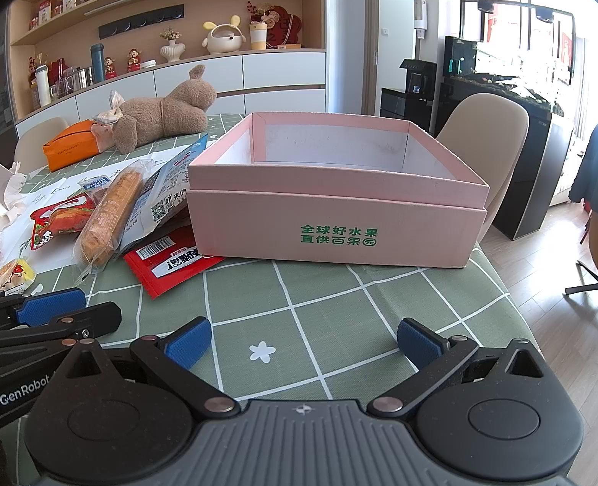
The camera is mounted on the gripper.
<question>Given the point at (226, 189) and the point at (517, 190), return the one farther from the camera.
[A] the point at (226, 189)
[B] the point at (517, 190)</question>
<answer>B</answer>
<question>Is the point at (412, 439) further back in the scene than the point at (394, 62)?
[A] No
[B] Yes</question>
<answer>A</answer>
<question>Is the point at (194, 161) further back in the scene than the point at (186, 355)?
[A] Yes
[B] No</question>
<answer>A</answer>
